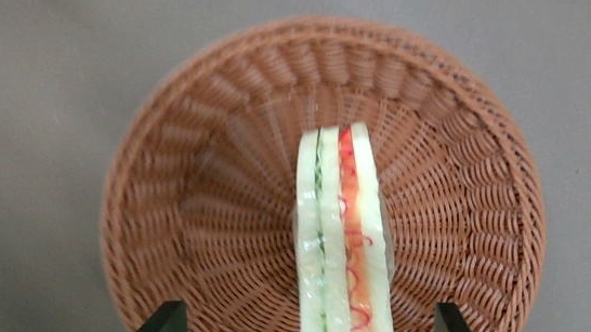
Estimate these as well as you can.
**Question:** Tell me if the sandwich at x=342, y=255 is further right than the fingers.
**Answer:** Yes.

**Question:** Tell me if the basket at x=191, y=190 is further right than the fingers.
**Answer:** No.

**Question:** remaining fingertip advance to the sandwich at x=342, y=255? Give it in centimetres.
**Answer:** 6.7 centimetres.

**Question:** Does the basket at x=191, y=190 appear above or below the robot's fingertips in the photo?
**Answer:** Above.

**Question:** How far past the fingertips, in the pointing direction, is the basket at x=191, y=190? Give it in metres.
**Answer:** 0.158 metres.

